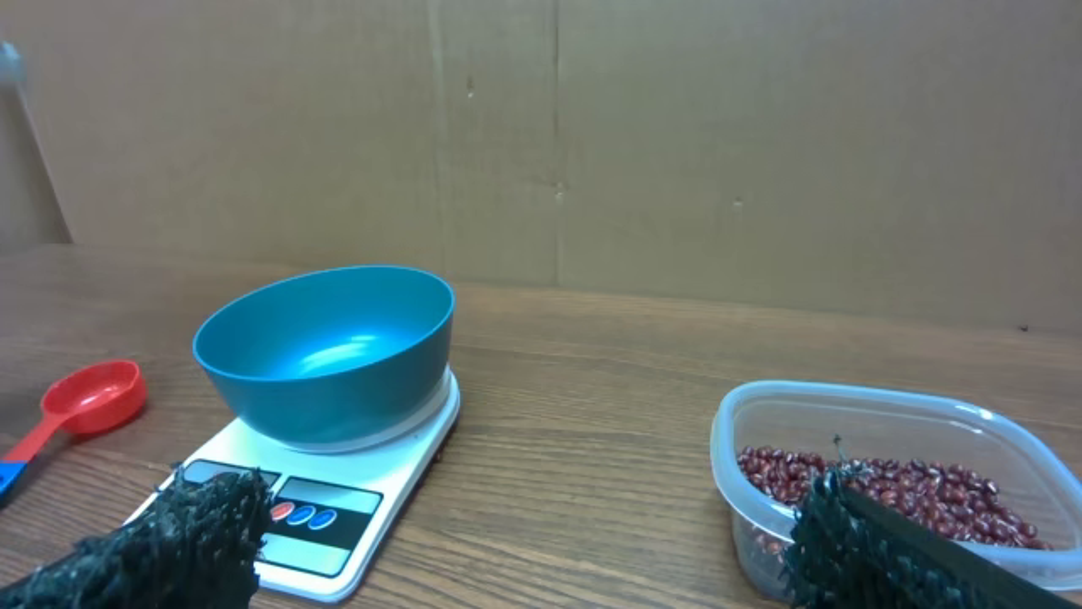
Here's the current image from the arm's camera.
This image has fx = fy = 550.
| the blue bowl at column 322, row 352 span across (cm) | 14 |
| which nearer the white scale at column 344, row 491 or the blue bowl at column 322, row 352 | white scale |
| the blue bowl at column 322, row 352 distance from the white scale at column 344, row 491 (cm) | 14 |
